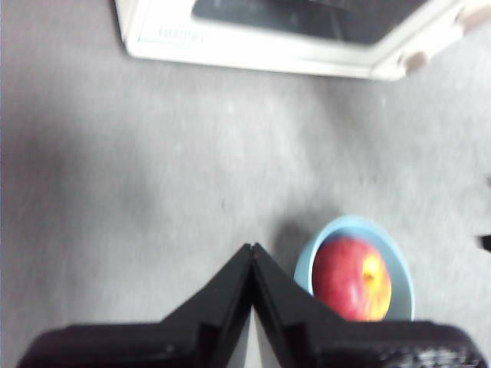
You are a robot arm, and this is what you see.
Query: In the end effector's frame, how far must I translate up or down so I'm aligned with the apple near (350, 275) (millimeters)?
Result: 100 mm down.
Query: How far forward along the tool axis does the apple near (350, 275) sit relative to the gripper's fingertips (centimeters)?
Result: 13.8 cm.
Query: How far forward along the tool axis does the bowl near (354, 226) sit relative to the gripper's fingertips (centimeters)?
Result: 18.9 cm.
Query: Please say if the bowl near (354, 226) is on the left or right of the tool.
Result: Right.
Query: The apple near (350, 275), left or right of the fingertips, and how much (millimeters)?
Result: 80 mm to the right.
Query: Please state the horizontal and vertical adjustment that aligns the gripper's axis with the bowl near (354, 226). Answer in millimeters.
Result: 96 mm to the right, 81 mm down.
